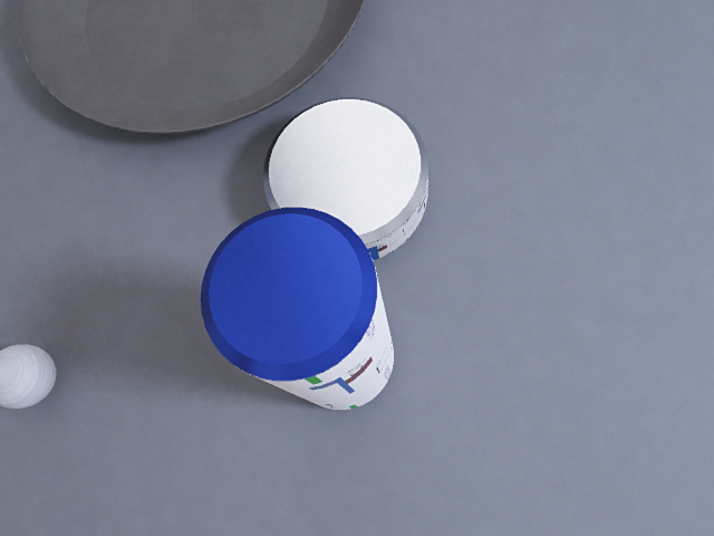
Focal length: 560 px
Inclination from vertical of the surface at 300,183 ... 90°
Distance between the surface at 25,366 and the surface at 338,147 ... 7.4 inches
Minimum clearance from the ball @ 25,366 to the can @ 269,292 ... 4.7 inches
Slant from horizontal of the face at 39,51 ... 46°
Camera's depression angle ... 71°
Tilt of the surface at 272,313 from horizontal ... 0°
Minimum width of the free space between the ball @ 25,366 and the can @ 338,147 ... 5.4 inches
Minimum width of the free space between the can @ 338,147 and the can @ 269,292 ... 0.9 inches
